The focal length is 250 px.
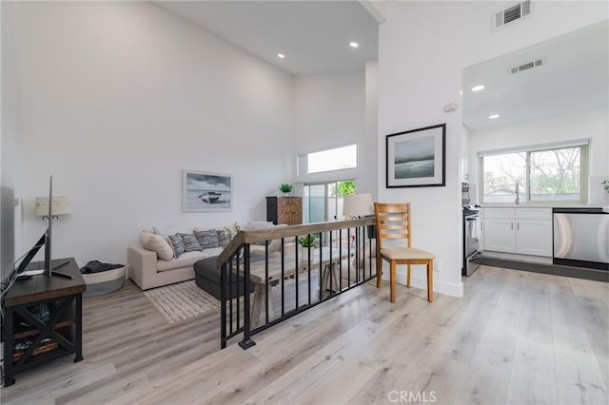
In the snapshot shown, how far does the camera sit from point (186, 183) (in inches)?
205

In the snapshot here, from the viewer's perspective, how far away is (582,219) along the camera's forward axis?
393 centimetres

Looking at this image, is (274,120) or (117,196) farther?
(274,120)

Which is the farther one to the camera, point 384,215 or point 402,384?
point 384,215

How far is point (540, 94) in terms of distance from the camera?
3625 millimetres

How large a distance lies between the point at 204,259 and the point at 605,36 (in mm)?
5316

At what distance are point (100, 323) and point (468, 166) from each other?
6.71m

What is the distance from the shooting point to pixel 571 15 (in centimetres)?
209

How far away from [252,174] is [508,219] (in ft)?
18.4

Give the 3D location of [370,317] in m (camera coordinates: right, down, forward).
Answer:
(0.59, 1.02, 2.21)

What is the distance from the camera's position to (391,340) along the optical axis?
6.02 ft

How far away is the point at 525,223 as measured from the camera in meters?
4.46

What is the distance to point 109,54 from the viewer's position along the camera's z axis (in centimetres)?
429

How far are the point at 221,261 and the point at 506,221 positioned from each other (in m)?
5.24

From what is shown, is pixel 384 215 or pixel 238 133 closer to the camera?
pixel 384 215

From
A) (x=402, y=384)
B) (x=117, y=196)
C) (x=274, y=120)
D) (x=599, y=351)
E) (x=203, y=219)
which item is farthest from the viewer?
(x=274, y=120)

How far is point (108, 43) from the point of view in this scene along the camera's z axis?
4.27m

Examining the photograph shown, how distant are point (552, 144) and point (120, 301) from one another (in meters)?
7.45

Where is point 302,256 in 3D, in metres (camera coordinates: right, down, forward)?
(-0.03, 0.63, 2.88)

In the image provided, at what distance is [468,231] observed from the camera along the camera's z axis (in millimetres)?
3770

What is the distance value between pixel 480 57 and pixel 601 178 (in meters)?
3.61

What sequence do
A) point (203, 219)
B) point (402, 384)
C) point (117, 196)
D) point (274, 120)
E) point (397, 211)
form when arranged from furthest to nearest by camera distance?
point (274, 120)
point (203, 219)
point (117, 196)
point (397, 211)
point (402, 384)

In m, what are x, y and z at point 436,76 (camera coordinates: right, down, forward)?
(1.53, -1.47, 2.88)
